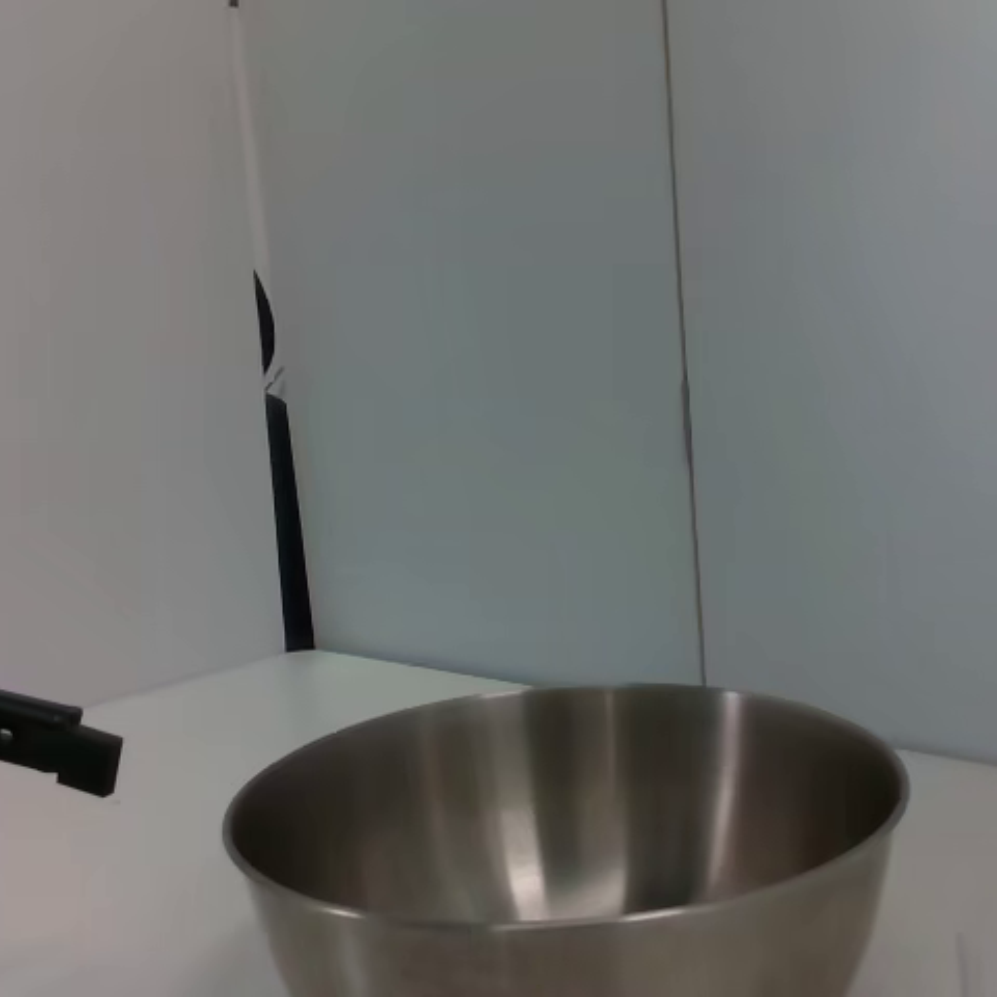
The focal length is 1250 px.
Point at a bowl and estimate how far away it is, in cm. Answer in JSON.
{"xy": [572, 833], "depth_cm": 52.4}
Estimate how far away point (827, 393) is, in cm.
69.4
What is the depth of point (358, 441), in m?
0.963
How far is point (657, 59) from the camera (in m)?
0.730
